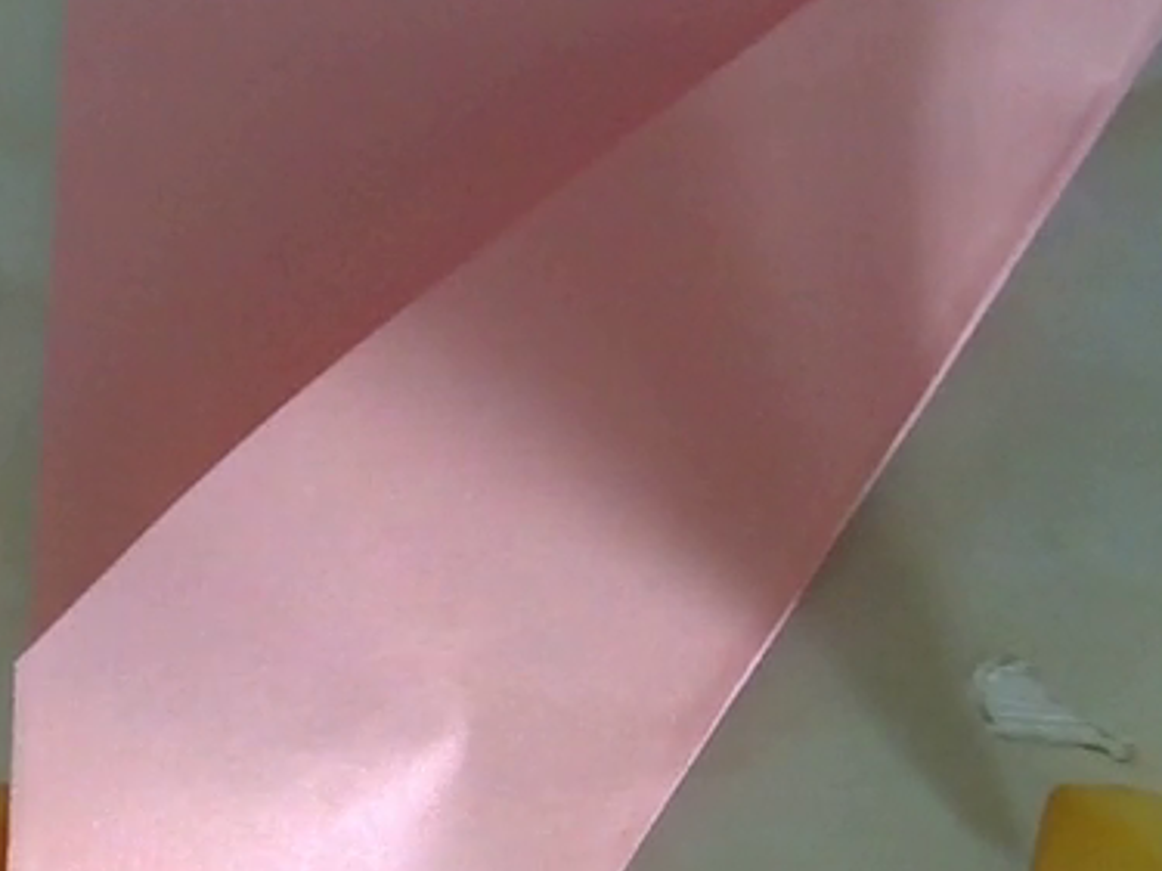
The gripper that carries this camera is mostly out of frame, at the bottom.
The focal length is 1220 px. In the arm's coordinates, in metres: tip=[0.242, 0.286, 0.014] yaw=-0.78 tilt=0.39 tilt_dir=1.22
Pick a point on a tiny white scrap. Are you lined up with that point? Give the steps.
Tiny white scrap: at (1017, 708)
Where the gripper would land: (555, 826)
Error right in the picture ≈ 0.035 m
Error up in the picture ≈ 0.010 m
Picture right, in the arm's axes = (cos(yaw), sin(yaw)) = (cos(-0.78), sin(-0.78)) = (0.711, -0.703)
Picture up, in the arm's axes = (-sin(yaw), cos(yaw)) = (0.703, 0.711)
Move = error right × picture right + error up × picture up = 0.035 × (0.711, -0.703) + 0.010 × (0.703, 0.711) = (0.032, -0.017) m
Goal = tip + move = (0.242, 0.286) + (0.032, -0.017) = (0.274, 0.269) m
Length of the move = √(0.032² + (-0.017)²) = 0.036 m
Lined up (within 0.02 m)? 0.036 ≥ 0.02, so no
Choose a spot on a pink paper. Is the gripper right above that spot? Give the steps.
Pink paper: at (571, 144)
Where the gripper would land: (555, 826)
Error right in the picture ≈ 0.000 m
Error up in the picture ≈ 0.054 m
Picture right, in the arm's axes = (cos(yaw), sin(yaw)) = (cos(-0.78), sin(-0.78)) = (0.711, -0.703)
Picture up, in the arm's axes = (-sin(yaw), cos(yaw)) = (0.703, 0.711)
Move = error right × picture right + error up × picture up = 0.000 × (0.711, -0.703) + 0.054 × (0.703, 0.711) = (0.038, 0.038) m
Goal = tip + move = (0.242, 0.286) + (0.038, 0.038) = (0.280, 0.324) m
Length of the move = √(0.038² + 0.038²) = 0.054 m
Lined up (within 0.02 m)? 0.054 ≥ 0.02, so no
